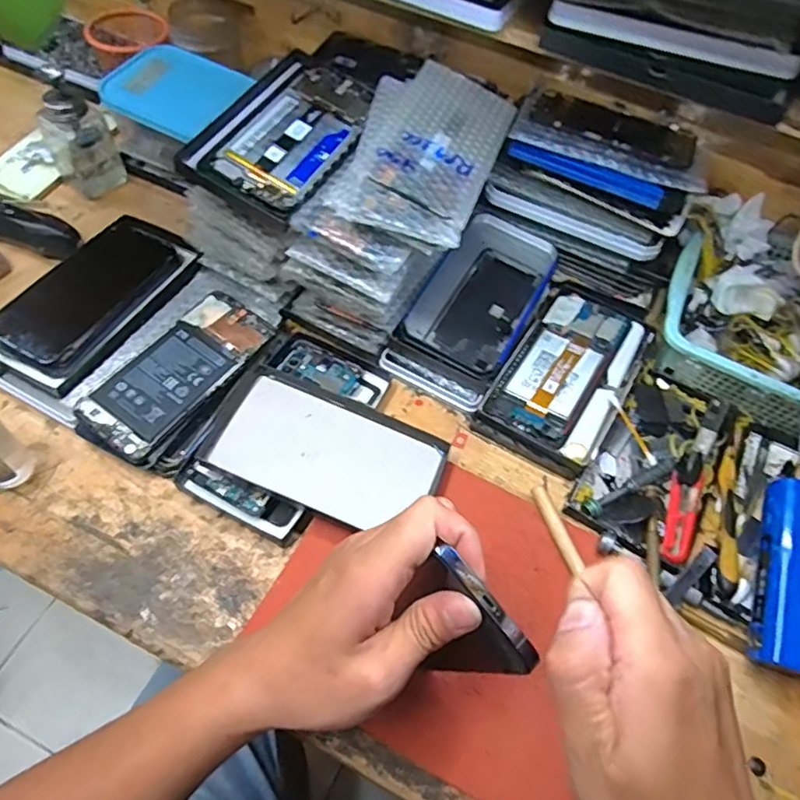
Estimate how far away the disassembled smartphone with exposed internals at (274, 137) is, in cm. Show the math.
Endpoints: (339, 68), (220, 198)
Real span ≈ 14.5 cm
Apparent span = √((339 − 220)² + (198 − 68)²) = 176 px
Focal length ≈ 590 px
Distance = focal length × real span / apparent span = 590 × 14.5 / 176 = 48.6 cm
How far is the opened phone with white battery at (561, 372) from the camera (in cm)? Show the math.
Endpoints: (608, 305), (520, 435)
Real span ≈ 14.0 cm
Apparent span = √((608 − 520)² + (435 − 305)²) = 157 px
Distance = focal length × real span / apparent span = 590 × 14.0 / 157 = 52.6 cm
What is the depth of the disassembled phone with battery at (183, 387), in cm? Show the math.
Endpoints: (238, 301), (102, 448)
Real span ≈ 16.9 cm
Apparent span = √((238 − 102)² + (448 − 301)²) = 200 px
Distance = focal length × real span / apparent span = 590 × 16.9 / 200 = 49.9 cm
